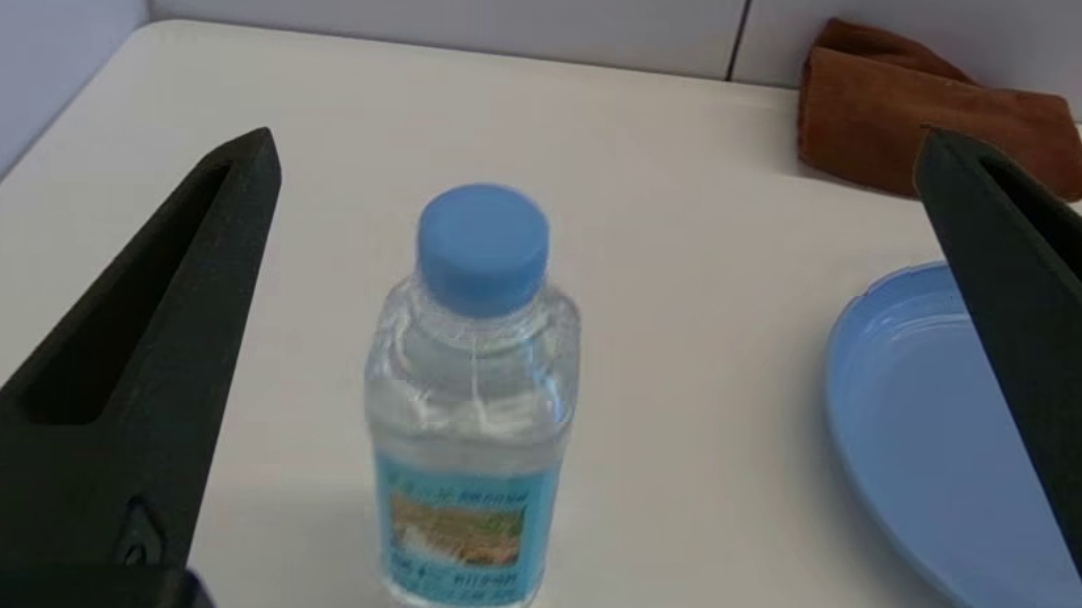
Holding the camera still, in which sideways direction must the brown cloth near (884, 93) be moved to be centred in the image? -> Left
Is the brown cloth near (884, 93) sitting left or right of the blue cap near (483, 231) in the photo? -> Right
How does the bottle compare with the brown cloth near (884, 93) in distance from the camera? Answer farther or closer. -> Closer
